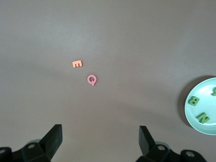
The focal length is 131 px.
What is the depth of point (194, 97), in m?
0.438
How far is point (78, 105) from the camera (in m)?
0.489
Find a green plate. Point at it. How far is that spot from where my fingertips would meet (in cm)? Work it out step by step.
Where the fingertips would meet: at (100, 132), depth ≈ 16.4 cm
Green plate: at (206, 97), depth ≈ 44.3 cm
Forward = object depth − fingertip depth = 44.3 − 16.4 = 27.9 cm
Right of the fingertips ≈ 34.5 cm
Down from the fingertips ≈ -1.0 cm
Distance = √(forward² + right² + down²) = √(27.9² + 34.5² + (-1.0)²) = 44.4 cm
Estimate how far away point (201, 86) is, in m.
0.432
